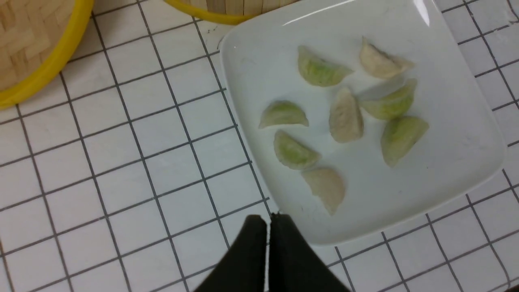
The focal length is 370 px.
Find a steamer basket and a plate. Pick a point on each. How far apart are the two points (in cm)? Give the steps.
Steamer basket: pixel (42, 23), depth ≈ 33.5 cm
Plate: pixel (453, 160), depth ≈ 36.5 cm
Difference in the image plane ≈ 41.0 cm
Depth difference = 36.5 - 33.5 = 3.0 cm
Distance = √(difference in the image plane² + depth difference²) = √(41.0² + 3.0²) = 41.1 cm
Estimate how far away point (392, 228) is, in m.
0.357
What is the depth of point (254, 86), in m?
0.365
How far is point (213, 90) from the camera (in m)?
0.369
